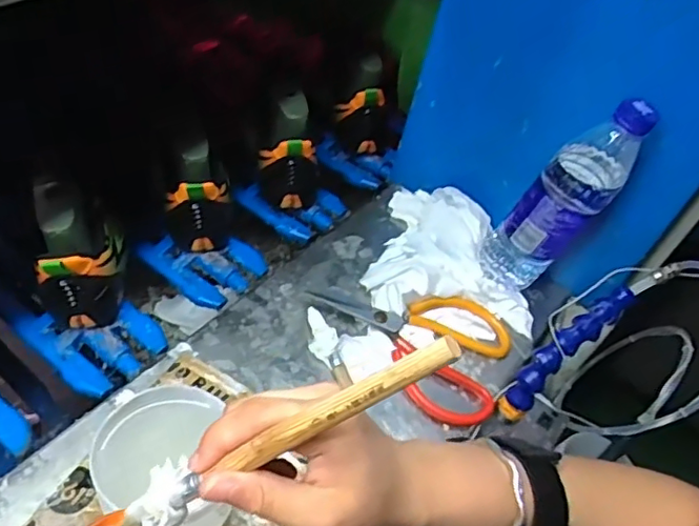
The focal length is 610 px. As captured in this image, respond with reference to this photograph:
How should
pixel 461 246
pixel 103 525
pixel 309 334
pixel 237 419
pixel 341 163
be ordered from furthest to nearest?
pixel 341 163 > pixel 461 246 > pixel 309 334 > pixel 103 525 > pixel 237 419

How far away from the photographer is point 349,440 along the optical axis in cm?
26.6

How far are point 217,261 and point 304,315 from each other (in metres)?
0.129

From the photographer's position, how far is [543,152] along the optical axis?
62.7 cm

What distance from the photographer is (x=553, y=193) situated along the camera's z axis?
57.5 centimetres

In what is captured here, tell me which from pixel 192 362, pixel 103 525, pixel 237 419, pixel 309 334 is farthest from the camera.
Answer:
pixel 309 334

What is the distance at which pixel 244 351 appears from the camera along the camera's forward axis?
546mm

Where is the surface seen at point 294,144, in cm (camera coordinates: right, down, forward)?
(-5.8, -12.5, 63.8)

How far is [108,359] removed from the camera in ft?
1.808

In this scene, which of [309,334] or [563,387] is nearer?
[309,334]

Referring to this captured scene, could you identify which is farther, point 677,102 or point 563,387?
point 563,387

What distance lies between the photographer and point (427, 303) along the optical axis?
615 millimetres

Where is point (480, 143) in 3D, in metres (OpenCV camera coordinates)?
(0.139, -0.127, 0.653)

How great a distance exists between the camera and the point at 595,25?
1.763 ft

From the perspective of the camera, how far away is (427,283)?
0.593 m

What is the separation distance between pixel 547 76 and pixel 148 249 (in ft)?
1.450

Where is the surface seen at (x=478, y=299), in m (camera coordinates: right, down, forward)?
(0.131, 0.037, 0.628)

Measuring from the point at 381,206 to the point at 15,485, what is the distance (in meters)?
0.467

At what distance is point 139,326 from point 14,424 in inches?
5.30

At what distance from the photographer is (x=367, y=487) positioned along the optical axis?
0.274 m

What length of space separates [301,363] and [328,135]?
15.78 inches

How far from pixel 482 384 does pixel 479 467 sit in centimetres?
25.1

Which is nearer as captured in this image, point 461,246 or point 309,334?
point 309,334
